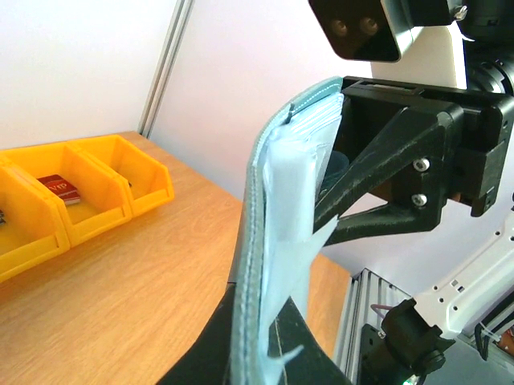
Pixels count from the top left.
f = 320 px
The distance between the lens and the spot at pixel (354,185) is 14 cm.
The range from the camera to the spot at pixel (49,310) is 38 cm.
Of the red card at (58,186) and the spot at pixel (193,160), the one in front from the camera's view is the red card at (58,186).
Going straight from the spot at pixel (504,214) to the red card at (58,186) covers 88 cm.
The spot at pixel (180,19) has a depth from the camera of 78 cm.
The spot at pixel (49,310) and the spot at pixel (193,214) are 34 cm apart.
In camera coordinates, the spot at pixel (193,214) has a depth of 68 cm.
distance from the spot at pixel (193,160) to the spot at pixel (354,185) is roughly 79 cm
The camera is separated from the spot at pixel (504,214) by 66 cm.
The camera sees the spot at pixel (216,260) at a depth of 59 cm.
